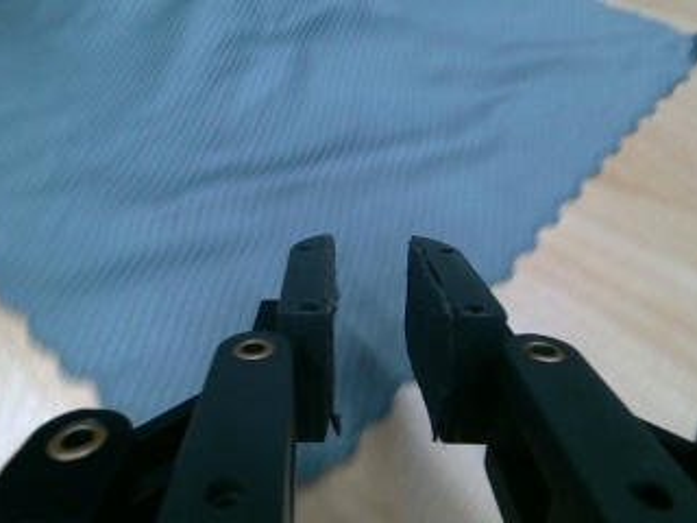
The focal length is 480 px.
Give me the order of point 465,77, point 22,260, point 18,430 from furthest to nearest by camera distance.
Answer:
point 465,77, point 22,260, point 18,430

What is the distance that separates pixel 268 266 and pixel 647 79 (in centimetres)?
16.3

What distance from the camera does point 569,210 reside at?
0.496ft

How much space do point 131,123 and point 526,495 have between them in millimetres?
158

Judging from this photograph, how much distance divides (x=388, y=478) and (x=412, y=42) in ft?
0.520

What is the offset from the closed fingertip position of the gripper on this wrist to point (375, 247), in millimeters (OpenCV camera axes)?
(3, -11, 28)

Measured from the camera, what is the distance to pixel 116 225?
139mm

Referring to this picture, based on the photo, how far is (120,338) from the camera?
12.2cm

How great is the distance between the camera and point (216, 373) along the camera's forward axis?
0.216ft

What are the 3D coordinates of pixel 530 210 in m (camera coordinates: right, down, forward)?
(0.057, -0.016, 0.150)

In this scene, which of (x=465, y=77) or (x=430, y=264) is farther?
(x=465, y=77)

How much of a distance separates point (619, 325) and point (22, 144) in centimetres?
19.2

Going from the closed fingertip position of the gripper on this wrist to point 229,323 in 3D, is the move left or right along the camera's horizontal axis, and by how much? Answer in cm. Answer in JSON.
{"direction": "left", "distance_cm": 3.7}

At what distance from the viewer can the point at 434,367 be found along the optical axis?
8.1 cm

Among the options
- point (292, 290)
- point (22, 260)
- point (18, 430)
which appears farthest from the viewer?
point (22, 260)

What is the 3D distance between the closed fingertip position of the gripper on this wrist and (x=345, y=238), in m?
0.032

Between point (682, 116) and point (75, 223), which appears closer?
point (75, 223)

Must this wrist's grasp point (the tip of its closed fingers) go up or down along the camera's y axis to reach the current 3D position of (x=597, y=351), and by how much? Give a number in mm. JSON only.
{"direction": "down", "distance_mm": 18}

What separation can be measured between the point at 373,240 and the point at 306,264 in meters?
0.054

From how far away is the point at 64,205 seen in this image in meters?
0.141

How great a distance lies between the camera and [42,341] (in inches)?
4.74

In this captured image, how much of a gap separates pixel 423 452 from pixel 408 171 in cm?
8.6

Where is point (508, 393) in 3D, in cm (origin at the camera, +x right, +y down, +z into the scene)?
(2.3, 1.9, 6.8)

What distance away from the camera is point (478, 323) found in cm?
7.3

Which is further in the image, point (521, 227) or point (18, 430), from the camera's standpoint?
point (521, 227)

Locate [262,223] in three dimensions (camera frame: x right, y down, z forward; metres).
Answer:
(-0.026, -0.011, 0.142)

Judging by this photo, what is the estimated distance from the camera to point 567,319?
0.435 feet
